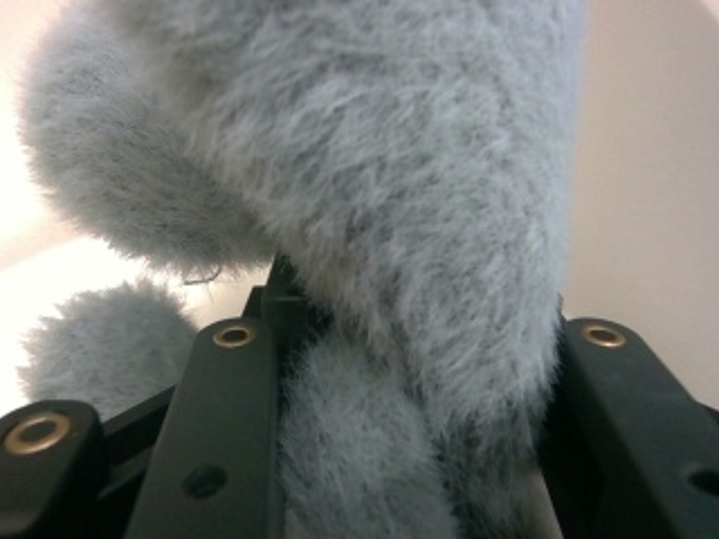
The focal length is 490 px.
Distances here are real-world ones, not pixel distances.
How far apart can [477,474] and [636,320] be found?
0.718 feet

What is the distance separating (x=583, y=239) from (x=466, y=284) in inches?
8.52

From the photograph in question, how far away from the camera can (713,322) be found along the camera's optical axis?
10.41 inches

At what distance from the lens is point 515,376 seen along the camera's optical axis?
0.07m

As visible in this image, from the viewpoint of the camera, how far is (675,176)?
289mm

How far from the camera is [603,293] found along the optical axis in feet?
0.81

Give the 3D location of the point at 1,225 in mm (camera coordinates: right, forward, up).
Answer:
(-130, 176, 16)

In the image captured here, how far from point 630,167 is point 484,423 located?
266 mm

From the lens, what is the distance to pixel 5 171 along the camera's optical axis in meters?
0.18

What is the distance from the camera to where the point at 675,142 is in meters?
0.30

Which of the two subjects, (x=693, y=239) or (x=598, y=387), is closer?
(x=598, y=387)

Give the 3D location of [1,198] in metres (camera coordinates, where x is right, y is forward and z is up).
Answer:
(-0.133, 0.179, 0.026)

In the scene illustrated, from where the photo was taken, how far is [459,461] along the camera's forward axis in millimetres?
70

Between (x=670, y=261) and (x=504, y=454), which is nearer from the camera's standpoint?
(x=504, y=454)

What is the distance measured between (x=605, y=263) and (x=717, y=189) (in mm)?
112

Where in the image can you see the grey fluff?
(412, 169)

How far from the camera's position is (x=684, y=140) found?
0.30 m

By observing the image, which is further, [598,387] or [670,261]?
[670,261]
